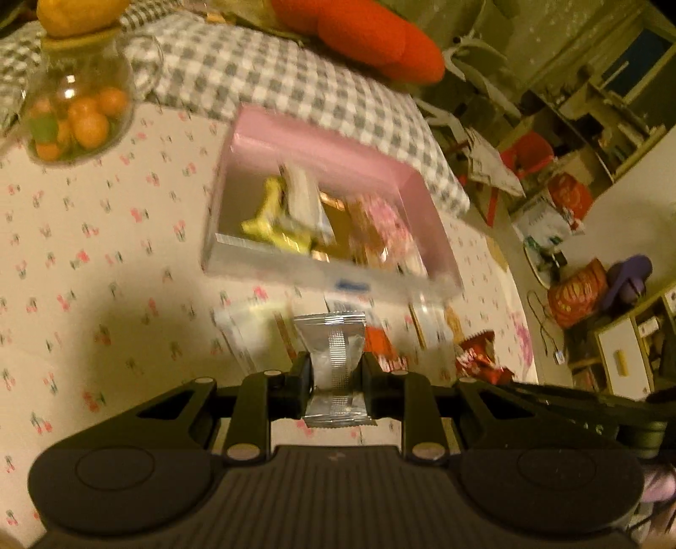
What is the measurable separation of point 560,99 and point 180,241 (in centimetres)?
274.8

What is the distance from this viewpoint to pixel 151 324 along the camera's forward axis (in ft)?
0.641

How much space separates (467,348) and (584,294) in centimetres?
150.1

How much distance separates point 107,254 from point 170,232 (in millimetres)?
58

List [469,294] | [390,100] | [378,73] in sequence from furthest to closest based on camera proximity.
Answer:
[378,73] > [390,100] > [469,294]

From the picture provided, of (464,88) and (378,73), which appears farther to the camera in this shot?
(464,88)

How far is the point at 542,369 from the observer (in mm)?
1038

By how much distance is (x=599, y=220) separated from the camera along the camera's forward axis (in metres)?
1.247

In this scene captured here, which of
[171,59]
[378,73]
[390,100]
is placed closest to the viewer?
[171,59]

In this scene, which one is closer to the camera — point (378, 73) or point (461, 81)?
point (378, 73)

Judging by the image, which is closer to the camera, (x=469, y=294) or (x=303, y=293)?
(x=303, y=293)

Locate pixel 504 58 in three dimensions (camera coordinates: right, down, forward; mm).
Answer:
(867, -1171, 1113)

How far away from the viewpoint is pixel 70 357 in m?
0.152

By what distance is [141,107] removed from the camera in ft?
0.914

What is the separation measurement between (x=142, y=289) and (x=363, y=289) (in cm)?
18.6

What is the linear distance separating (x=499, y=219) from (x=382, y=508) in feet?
5.805

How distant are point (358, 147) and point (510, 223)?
158.7 centimetres

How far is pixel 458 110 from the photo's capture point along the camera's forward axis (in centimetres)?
166.9

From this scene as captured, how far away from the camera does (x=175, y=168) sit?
0.882ft

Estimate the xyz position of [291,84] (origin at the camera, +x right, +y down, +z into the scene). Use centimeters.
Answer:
(-5.6, -25.9, 33.9)

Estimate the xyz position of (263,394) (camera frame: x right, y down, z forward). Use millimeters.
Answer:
(-21, 31, 86)

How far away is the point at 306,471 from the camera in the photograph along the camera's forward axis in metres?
0.054

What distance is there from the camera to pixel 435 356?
310 mm
